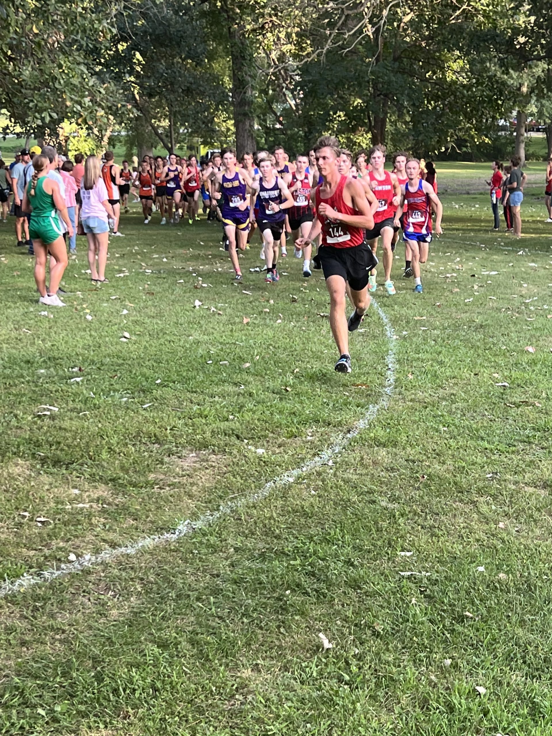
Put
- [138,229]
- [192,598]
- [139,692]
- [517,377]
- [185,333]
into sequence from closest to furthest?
[139,692] < [192,598] < [517,377] < [185,333] < [138,229]

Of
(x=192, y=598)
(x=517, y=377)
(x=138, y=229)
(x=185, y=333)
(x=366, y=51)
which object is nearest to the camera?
(x=192, y=598)

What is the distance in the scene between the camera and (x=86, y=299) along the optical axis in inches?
448

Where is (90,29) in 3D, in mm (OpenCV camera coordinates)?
(-3434, -6274, 14359)

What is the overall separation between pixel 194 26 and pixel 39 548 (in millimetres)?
29324

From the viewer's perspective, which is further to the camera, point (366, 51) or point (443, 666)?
point (366, 51)

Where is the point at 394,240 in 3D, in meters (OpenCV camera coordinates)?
(2.19, -2.37, 14.38)

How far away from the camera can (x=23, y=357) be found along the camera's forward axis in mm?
7910

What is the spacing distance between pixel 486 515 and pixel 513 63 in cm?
2342

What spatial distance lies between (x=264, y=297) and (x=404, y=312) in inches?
87.2

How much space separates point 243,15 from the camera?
22641 millimetres

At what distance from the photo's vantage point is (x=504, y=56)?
24203mm

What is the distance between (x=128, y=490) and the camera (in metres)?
4.83

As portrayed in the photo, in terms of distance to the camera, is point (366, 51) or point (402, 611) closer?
point (402, 611)

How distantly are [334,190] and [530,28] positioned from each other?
63.3ft

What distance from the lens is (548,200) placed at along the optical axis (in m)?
23.8

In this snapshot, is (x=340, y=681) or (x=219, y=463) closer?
(x=340, y=681)

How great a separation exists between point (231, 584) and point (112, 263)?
12.3 meters

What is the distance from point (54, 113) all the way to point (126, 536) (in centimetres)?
1121

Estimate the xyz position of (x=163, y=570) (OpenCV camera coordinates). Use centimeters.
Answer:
(-57, 102, 391)

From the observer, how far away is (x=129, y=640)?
334cm

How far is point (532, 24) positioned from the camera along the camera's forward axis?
23391 mm

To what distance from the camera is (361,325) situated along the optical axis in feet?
31.1
